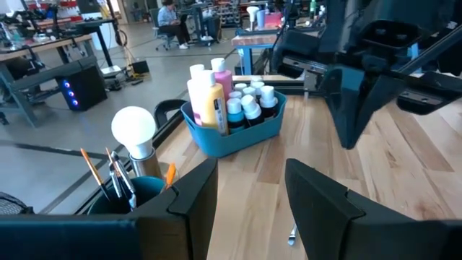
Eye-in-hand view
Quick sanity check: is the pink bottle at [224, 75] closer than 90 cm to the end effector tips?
Yes

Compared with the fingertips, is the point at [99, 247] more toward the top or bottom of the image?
Bottom

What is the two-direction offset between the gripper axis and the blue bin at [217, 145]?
Left by 3.9 cm, down by 11.8 cm

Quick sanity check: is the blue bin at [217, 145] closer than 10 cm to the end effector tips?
No

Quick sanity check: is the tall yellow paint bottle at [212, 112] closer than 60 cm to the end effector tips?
Yes

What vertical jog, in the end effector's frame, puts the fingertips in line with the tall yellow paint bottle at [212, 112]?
Down by 5.4 cm

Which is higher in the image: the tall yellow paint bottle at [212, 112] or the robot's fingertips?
The tall yellow paint bottle at [212, 112]

